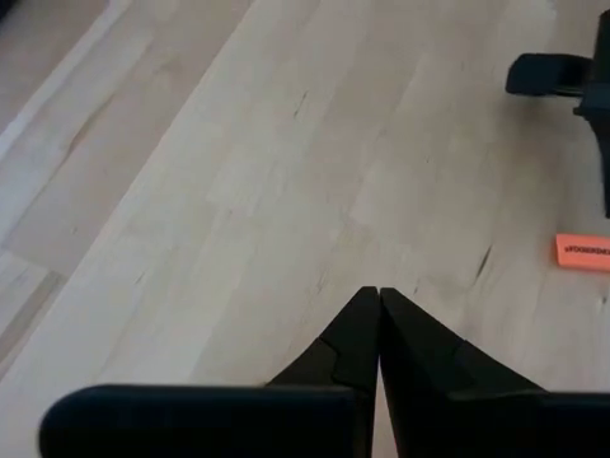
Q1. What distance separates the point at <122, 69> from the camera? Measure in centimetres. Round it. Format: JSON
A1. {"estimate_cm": 31}

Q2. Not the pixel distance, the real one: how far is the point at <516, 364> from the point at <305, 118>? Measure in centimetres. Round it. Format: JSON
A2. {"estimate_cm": 23}

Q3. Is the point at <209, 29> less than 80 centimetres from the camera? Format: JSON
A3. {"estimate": true}

